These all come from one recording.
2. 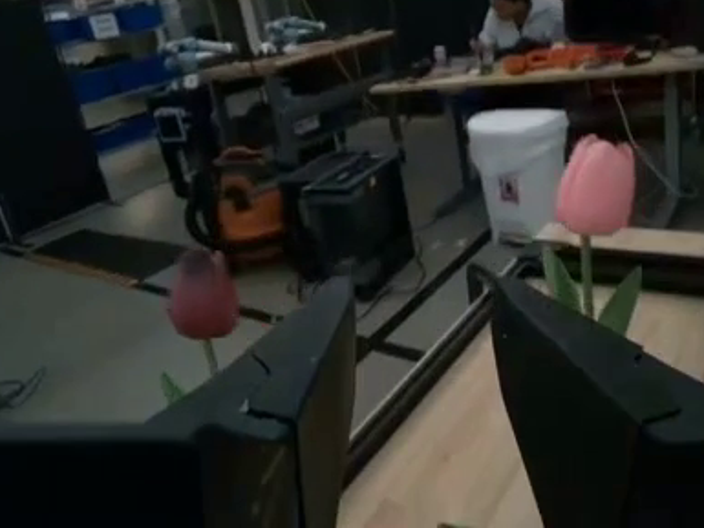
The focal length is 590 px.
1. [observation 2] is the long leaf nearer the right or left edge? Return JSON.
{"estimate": "right"}
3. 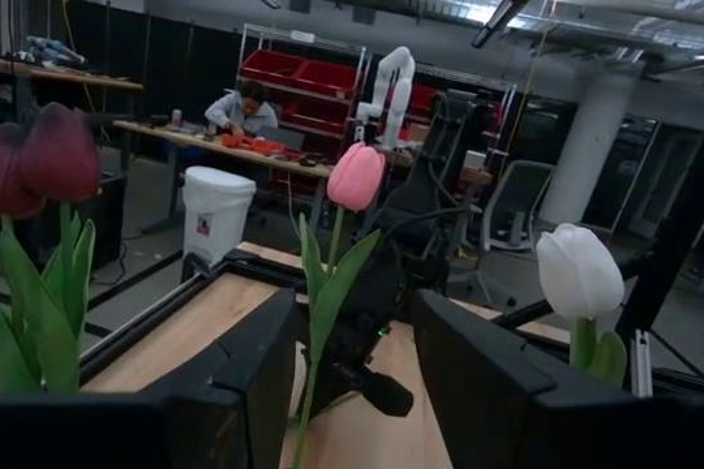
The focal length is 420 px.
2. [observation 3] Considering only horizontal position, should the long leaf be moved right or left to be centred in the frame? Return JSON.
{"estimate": "right"}
